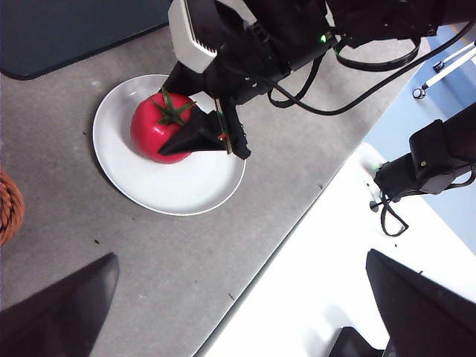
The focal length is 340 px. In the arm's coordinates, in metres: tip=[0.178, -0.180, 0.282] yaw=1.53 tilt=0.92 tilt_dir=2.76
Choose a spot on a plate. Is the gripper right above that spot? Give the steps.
Plate: at (187, 187)
Where the gripper would land: (139, 323)
Gap right in the picture ~ 0.035 m
Gap up in the picture ~ 0.153 m
Picture right, in the arm's axes = (cos(yaw), sin(yaw)) = (cos(1.53), sin(1.53)) = (0.041, 0.999)
Picture up, in the arm's axes = (-sin(yaw), cos(yaw)) = (-0.999, 0.041)
Move = gap right * picture right + gap up * picture up = 0.035 * (0.041, 0.999) + 0.153 * (-0.999, 0.041) = (-0.151, 0.041) m
Goal = tip + move = (0.178, -0.180) + (-0.151, 0.041) = (0.027, -0.139) m
Distance to move = sqrt((-0.151)**2 + 0.041**2) = 0.156 m
Lined up (within 0.02 m)? 0.156 >= 0.02, so no
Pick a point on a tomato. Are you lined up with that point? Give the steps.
Tomato: at (159, 117)
Where the gripper would land: (139, 323)
Gap right in the picture ~ -0.017 m (measured parallel to the ground, though from here the point appears right of the landing spot)
Gap up in the picture ~ 0.197 m
Picture right, in the arm's axes = (cos(yaw), sin(yaw)) = (cos(1.53), sin(1.53)) = (0.041, 0.999)
Picture up, in the arm's axes = (-sin(yaw), cos(yaw)) = (-0.999, 0.041)
Move = gap right * picture right + gap up * picture up = -0.017 * (0.041, 0.999) + 0.197 * (-0.999, 0.041) = (-0.198, -0.009) m
Goal = tip + move = (0.178, -0.180) + (-0.198, -0.009) = (-0.020, -0.189) m
Distance to move = sqrt((-0.198)**2 + (-0.009)**2) = 0.198 m
Lined up (within 0.02 m)? 0.198 >= 0.02, so no
